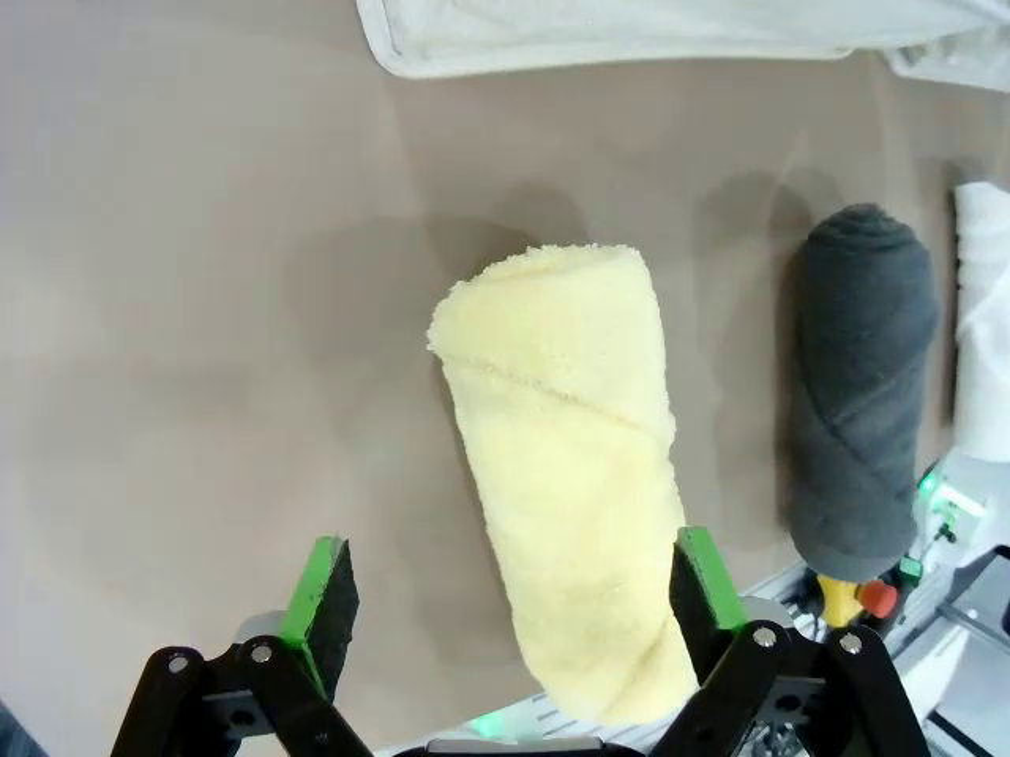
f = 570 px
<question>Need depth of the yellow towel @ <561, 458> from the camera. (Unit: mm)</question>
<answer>186 mm</answer>
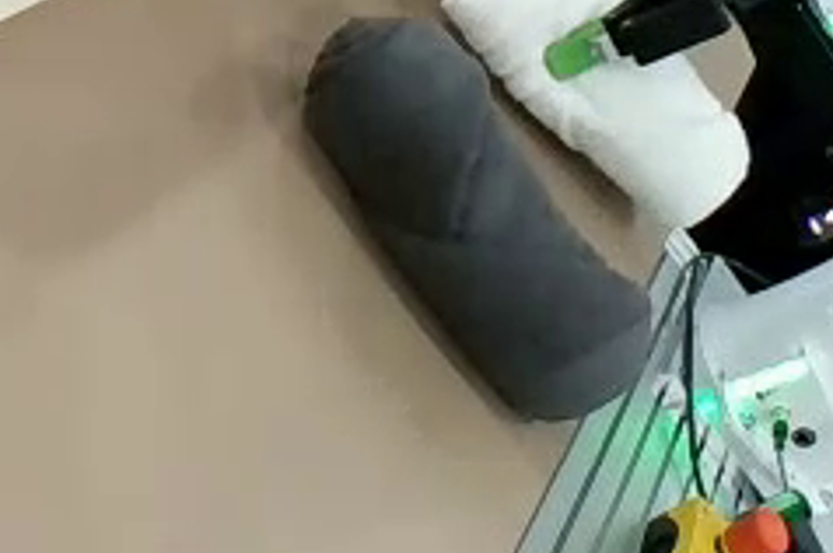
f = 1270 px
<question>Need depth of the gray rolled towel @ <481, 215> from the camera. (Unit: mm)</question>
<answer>557 mm</answer>
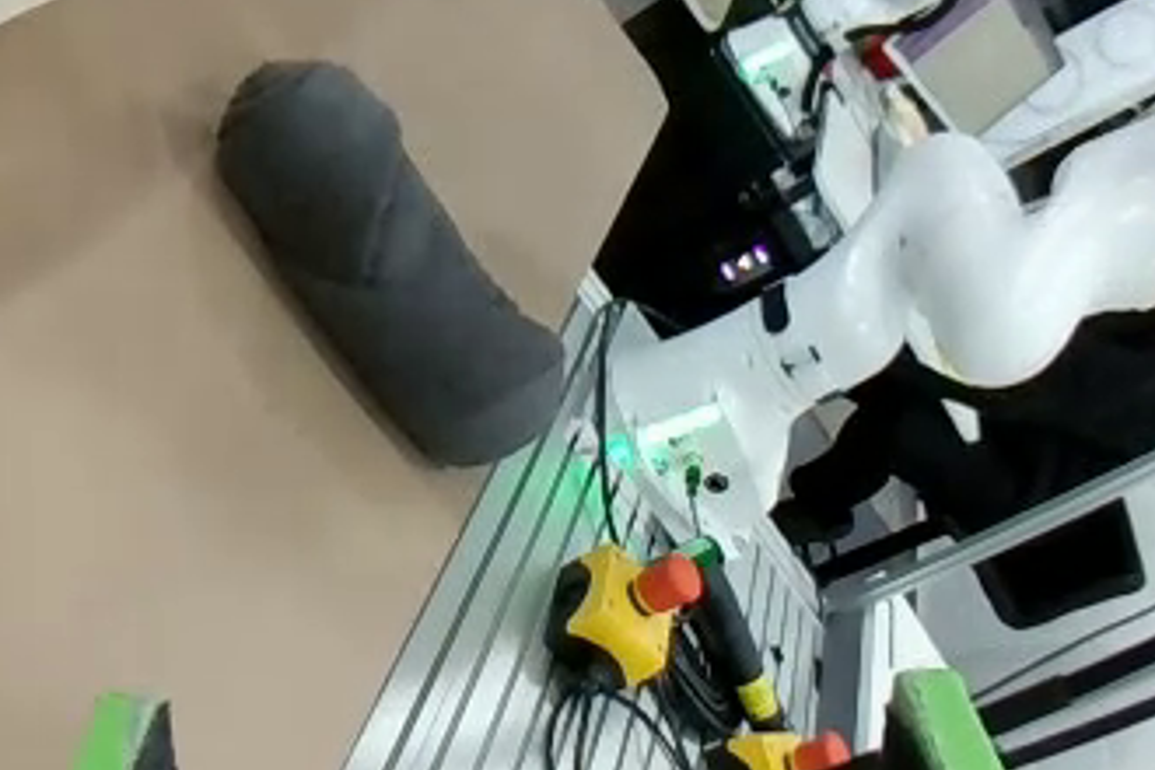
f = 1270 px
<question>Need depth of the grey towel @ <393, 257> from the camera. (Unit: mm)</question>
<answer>557 mm</answer>
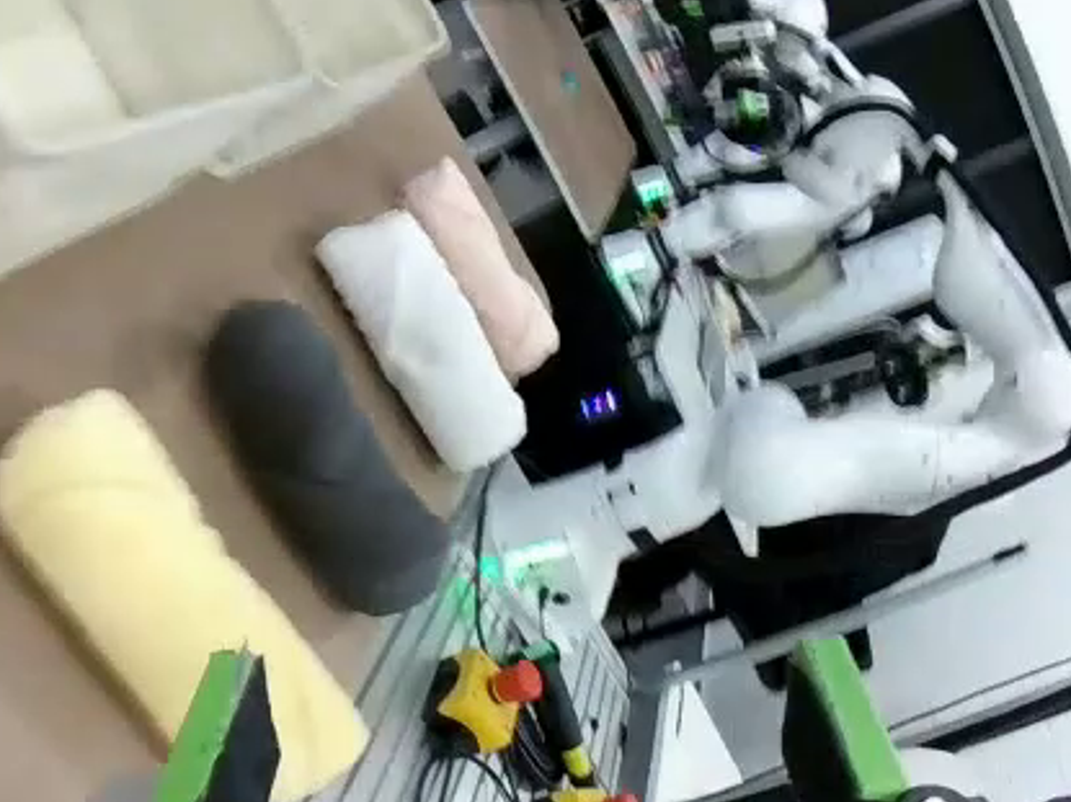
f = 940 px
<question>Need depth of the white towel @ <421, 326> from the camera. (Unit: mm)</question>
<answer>701 mm</answer>
